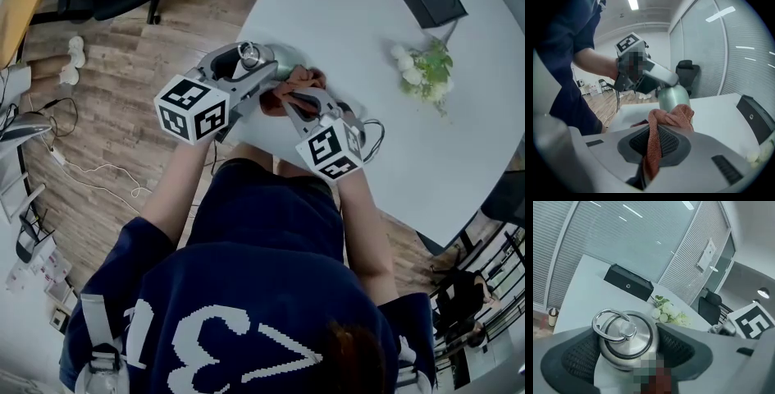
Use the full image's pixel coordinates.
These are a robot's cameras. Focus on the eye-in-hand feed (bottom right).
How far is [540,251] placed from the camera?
15.92 inches

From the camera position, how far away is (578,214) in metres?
0.428

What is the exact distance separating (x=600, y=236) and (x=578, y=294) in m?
0.635

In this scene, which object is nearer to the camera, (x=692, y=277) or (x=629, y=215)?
(x=629, y=215)

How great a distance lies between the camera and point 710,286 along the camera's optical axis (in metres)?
2.209

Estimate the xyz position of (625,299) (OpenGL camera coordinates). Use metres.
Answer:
(-0.120, -0.011, -0.414)

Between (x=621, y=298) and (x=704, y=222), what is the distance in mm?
1507

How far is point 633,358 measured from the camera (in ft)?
0.253

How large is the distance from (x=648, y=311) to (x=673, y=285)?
1.044 m

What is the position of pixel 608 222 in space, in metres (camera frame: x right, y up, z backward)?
(-0.333, 0.592, -0.586)

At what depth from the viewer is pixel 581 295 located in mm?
260

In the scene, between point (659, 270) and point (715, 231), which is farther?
point (715, 231)

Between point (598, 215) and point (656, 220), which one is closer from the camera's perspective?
point (598, 215)

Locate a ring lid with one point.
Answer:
(616, 326)

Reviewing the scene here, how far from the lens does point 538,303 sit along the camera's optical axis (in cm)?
59.0

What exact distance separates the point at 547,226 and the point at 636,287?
32.17 inches

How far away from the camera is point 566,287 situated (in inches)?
27.10

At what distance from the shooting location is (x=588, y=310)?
0.782 ft
